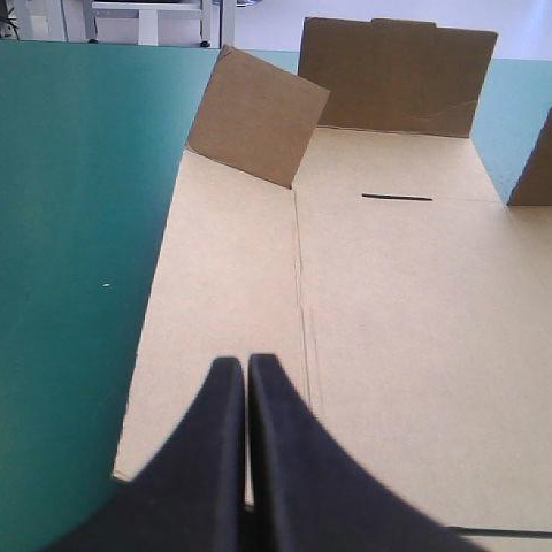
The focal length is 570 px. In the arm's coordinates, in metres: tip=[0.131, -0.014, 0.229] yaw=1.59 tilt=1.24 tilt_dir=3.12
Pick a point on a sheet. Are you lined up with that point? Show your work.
Sheet: pixel (395, 311)
Where the gripper would land if lowered straight down: below the image
Gap right in the image ≈ 0.120 m
Gap up in the image ≈ 0.195 m
Image right, in the arm's axes = (cos(yaw), sin(yaw)) = (cos(1.59), sin(1.59)) = (-0.019, 1.000)
Image up, in the arm's axes = (-sin(yaw), cos(yaw)) = (-1.000, -0.019)
Move = gap right × image right + gap up × image up = 0.120 × (-0.019, 1.000) + 0.195 × (-1.000, -0.019) = (-0.197, 0.116) m
New position = tip + move = (0.131, -0.014) + (-0.197, 0.116) = (-0.066, 0.102) m
Length of the move = √((-0.197)² + 0.116²) = 0.229 m
Lined up (within 0.02 m)? 0.229 ≥ 0.02, so no
